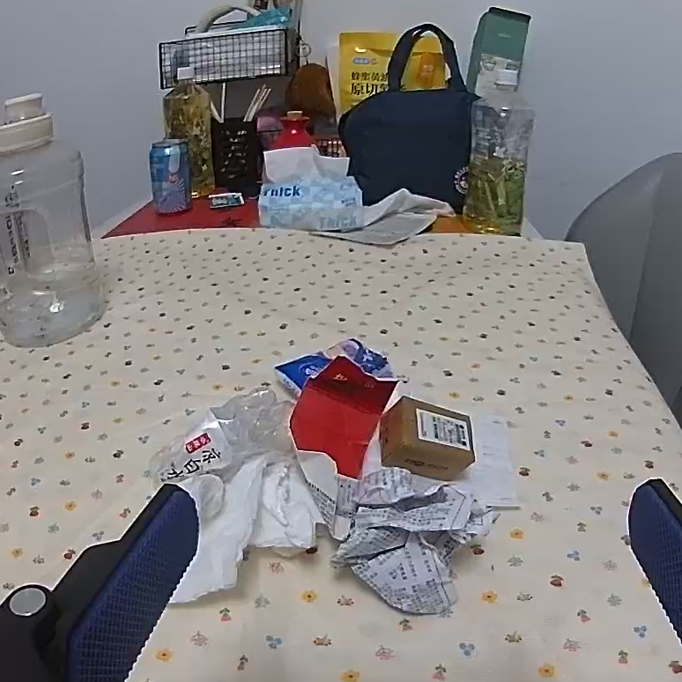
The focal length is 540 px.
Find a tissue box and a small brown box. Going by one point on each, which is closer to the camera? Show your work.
Tissue box: at (320, 203), depth ≈ 68.9 cm
Small brown box: at (422, 438), depth ≈ 28.4 cm
Comparison: 28.4 < 68.9
Closer: small brown box
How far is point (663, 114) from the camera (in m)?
1.07
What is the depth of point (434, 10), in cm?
96.4
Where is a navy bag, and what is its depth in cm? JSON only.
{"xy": [403, 139], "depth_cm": 76.7}
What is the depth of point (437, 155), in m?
0.78
